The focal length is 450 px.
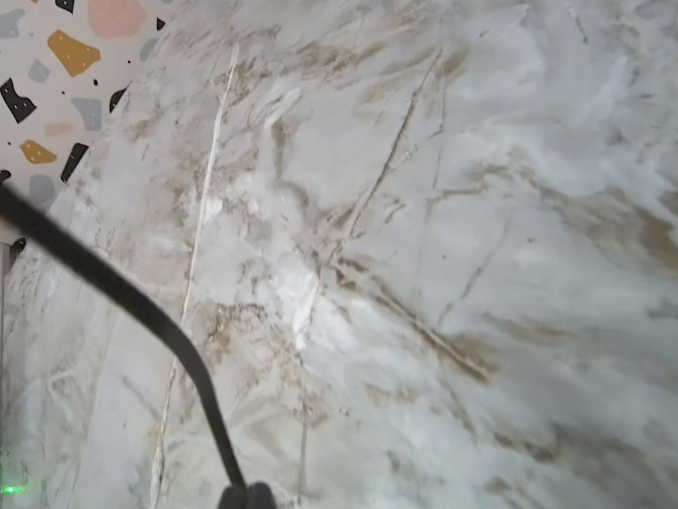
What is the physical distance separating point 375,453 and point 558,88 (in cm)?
14.2

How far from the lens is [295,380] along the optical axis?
0.201 m

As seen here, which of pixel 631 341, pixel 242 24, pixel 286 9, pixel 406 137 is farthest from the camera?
pixel 242 24

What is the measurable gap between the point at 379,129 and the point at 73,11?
42.0 cm

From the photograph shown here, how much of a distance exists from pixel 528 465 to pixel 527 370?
0.026 metres

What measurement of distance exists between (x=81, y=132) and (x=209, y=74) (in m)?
0.269

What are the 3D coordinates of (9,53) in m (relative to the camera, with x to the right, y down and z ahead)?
(-0.356, -0.205, 0.426)

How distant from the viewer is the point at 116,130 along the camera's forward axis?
0.422 meters

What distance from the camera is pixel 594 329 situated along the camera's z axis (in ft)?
0.499

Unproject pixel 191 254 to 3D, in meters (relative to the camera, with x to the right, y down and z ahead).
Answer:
(-0.096, 0.000, 0.277)

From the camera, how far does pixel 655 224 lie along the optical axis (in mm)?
154

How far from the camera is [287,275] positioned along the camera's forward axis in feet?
0.738

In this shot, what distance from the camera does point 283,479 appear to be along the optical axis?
0.187 m

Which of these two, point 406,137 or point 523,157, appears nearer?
point 523,157

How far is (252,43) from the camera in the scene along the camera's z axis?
322 millimetres

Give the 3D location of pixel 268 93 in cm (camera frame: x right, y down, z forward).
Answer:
(-4.8, -9.8, 29.0)

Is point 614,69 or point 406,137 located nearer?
point 614,69

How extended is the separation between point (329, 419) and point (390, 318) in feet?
0.148

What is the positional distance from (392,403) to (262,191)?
0.445 ft

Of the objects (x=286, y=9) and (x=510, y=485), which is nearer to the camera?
(x=510, y=485)

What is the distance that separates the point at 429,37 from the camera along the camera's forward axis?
22.9cm

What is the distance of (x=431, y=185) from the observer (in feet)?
0.654

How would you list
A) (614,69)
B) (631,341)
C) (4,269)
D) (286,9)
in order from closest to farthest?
(631,341)
(614,69)
(286,9)
(4,269)
